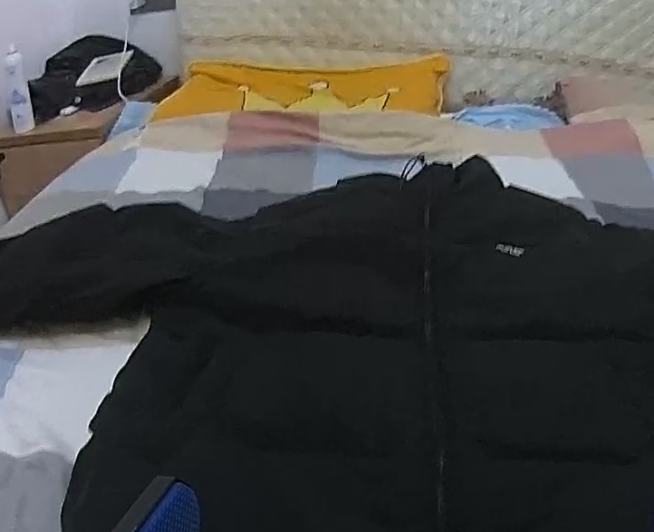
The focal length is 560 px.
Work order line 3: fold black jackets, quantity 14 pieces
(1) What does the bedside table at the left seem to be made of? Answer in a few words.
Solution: Wood or wood-look board
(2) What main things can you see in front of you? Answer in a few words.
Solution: Jacket, bed, pillows, nightstand, white bottle
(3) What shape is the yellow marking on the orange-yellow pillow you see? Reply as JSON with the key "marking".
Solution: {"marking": "crown"}
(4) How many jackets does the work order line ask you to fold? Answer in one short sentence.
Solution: The work order asks for 14 pieces.
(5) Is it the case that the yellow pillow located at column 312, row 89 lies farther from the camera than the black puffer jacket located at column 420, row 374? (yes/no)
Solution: Yes.
